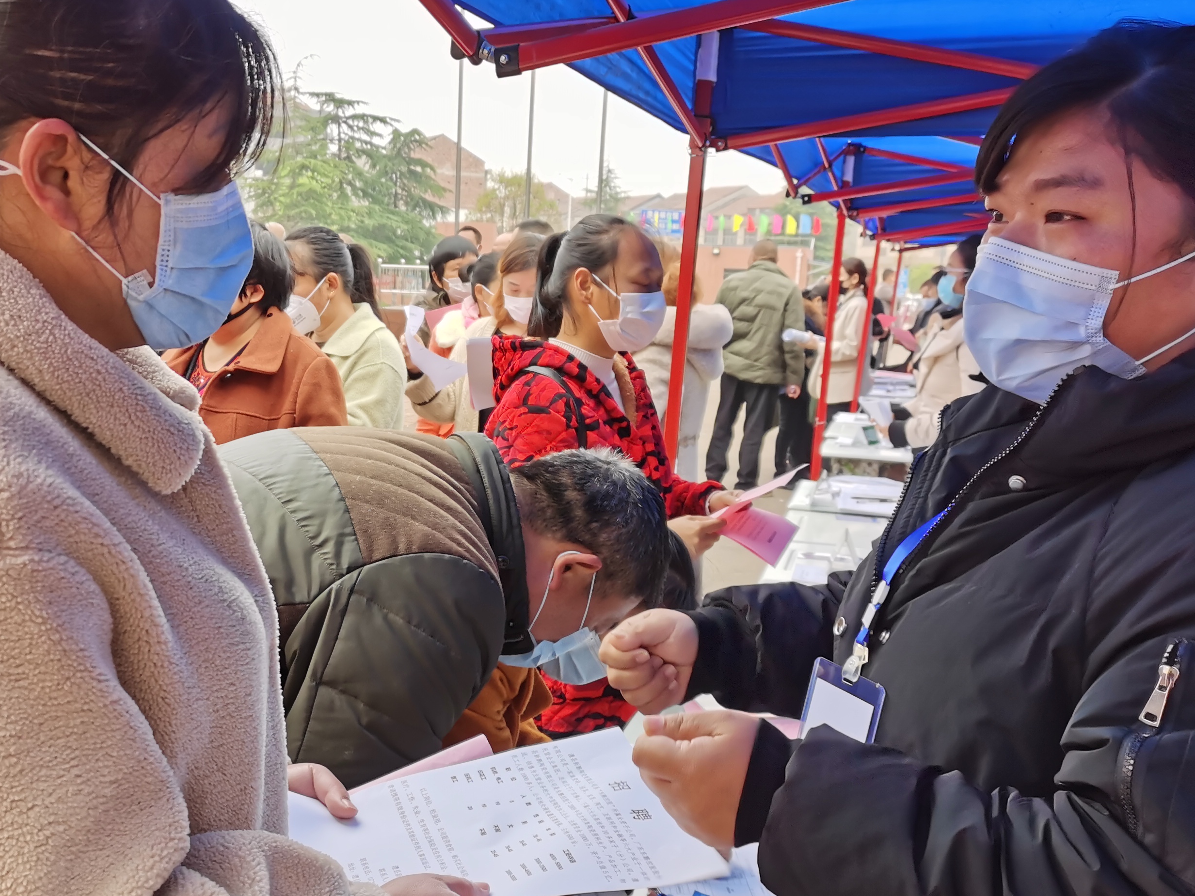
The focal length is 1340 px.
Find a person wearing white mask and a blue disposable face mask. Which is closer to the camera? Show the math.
Person wearing white mask: pixel (596, 398), depth: about 193.8 cm
Blue disposable face mask: pixel (182, 261), depth: about 69.0 cm
Compare the depths: 69.0 < 193.8
Closer: blue disposable face mask
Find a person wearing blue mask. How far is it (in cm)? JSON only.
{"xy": [941, 357], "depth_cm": 339.4}
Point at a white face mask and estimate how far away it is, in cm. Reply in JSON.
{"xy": [1047, 318], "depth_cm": 77.8}
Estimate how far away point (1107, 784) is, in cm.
61.2
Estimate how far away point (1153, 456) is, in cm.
67.6
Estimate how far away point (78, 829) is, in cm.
55.1
